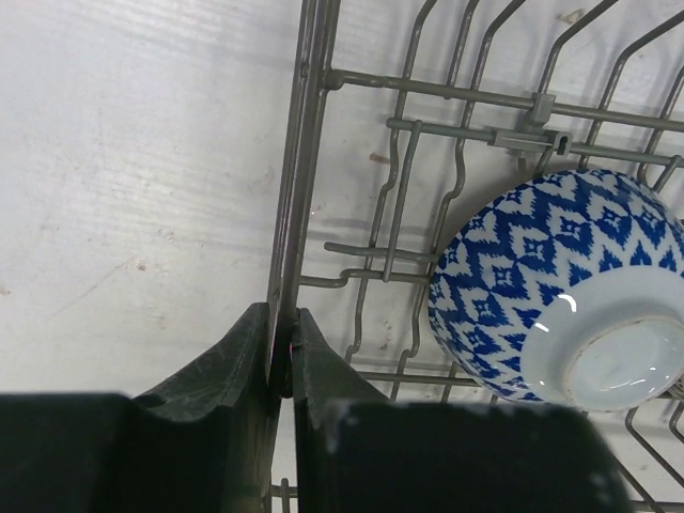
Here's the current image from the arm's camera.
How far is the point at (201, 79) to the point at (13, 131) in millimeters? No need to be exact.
84 millimeters

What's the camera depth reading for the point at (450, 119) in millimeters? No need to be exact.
205 millimeters

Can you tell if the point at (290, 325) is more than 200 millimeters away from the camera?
no

